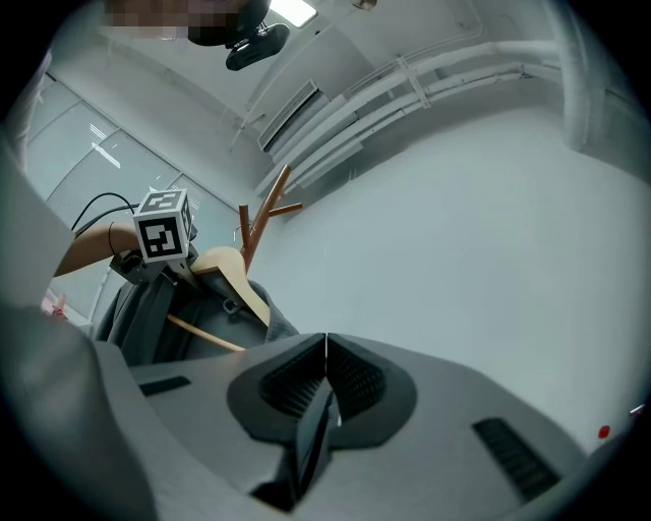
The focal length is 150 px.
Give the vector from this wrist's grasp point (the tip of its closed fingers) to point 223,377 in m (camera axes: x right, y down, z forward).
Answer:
(-0.034, -0.006, -0.062)

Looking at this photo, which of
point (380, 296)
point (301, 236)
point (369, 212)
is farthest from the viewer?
point (301, 236)

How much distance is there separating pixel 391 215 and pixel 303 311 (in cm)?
74.2

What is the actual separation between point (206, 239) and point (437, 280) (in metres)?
1.456

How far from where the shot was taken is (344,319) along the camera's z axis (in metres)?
0.692

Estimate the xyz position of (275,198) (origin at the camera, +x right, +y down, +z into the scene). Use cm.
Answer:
(-9.8, -11.2, 27.2)

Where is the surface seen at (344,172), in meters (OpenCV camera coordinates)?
(0.162, -0.787, 1.303)

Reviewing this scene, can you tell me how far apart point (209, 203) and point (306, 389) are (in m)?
1.441

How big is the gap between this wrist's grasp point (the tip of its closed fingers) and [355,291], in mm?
644

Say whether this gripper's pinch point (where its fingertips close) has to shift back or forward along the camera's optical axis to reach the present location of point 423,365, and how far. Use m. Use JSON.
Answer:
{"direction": "back", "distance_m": 0.052}

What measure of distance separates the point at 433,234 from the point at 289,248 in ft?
3.503

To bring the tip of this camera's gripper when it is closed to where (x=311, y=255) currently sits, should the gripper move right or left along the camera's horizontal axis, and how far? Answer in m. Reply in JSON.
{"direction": "left", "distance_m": 0.098}

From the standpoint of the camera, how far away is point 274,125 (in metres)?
0.938

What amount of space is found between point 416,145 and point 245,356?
4.510 ft

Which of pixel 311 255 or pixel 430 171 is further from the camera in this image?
pixel 311 255

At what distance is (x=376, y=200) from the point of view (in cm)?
90.1

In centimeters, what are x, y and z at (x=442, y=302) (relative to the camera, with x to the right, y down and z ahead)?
(40.8, 15.7, 45.3)

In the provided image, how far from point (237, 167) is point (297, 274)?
116.3cm

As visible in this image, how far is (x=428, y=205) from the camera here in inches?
25.80

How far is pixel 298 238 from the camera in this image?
1.284 meters

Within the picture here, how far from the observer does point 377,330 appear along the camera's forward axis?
56.8 centimetres

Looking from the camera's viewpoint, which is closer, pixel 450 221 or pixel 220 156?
pixel 450 221

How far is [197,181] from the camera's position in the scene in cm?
95.3

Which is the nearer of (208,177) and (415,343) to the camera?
(415,343)

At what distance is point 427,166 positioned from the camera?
747 millimetres

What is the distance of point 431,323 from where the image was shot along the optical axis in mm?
450

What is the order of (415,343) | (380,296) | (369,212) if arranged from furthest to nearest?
(369,212)
(380,296)
(415,343)
